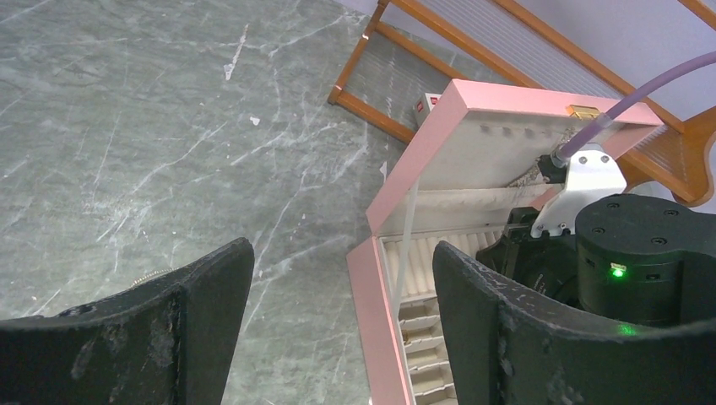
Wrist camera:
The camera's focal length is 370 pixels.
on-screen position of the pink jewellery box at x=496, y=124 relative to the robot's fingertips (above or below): above
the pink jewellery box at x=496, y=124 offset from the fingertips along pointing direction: 15 cm
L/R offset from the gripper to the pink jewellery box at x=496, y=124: 11 cm to the right
